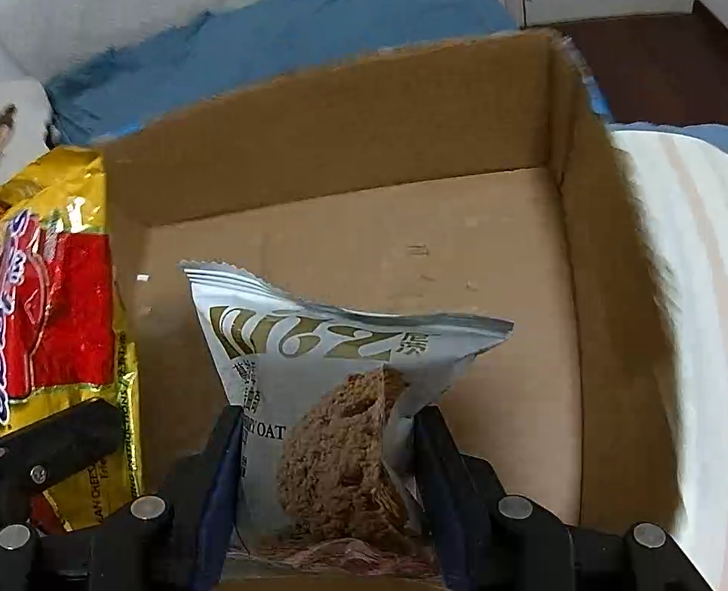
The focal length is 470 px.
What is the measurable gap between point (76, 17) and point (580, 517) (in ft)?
5.66

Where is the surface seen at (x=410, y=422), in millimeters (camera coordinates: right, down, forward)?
(11, 29, 104)

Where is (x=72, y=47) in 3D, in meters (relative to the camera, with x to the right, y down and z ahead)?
(-0.981, -0.858, 1.195)

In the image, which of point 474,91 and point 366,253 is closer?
point 474,91

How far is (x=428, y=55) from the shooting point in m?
0.21

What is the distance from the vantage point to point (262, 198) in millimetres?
329

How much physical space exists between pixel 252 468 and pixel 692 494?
23.6cm

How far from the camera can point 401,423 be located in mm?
104

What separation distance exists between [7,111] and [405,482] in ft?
4.96

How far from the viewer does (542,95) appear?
0.23m

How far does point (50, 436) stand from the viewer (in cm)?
10.0

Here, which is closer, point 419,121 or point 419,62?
point 419,62

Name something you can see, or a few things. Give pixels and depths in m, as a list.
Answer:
- blue pillow (296, 28): 1.033 m
- oat cookie packet (333, 390): 0.106 m

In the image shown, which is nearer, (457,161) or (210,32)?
(457,161)

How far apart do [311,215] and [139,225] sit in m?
0.15

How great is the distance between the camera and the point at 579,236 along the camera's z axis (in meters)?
0.25

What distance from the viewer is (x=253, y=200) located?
0.33 m

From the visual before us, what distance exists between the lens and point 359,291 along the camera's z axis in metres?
0.29
